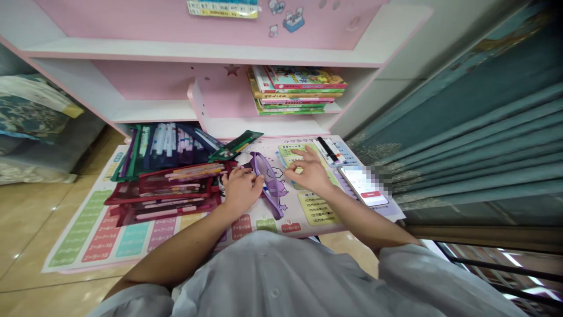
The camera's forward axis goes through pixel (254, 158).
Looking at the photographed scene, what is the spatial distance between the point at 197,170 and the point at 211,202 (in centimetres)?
11.8

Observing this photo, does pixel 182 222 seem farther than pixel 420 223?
No

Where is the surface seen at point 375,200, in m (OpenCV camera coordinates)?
(0.343, 0.158, 0.385)

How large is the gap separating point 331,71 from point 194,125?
0.468 metres

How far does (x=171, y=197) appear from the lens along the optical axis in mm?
324

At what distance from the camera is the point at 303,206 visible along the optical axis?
36.6 centimetres

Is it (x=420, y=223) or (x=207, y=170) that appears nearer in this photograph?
(x=207, y=170)

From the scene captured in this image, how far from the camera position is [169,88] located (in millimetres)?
410

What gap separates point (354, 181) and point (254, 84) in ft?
1.569

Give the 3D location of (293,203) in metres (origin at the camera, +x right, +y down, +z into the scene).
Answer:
(0.107, 0.165, 0.370)

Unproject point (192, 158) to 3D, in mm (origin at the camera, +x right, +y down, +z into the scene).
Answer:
(-179, 2, 393)

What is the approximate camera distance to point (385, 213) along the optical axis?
37.6 cm

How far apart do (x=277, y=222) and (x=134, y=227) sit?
12.94 inches

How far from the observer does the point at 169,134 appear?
1.310ft

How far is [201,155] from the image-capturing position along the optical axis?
0.433 metres

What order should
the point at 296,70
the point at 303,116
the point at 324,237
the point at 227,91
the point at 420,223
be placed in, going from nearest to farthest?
the point at 296,70 → the point at 227,91 → the point at 303,116 → the point at 324,237 → the point at 420,223

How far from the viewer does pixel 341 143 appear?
0.533 m

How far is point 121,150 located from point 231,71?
0.487m

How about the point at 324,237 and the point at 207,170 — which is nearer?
the point at 207,170

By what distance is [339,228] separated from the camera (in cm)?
34.2

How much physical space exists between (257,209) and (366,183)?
1.145 feet

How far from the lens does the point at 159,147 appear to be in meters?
0.372

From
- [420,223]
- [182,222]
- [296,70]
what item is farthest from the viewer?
[420,223]
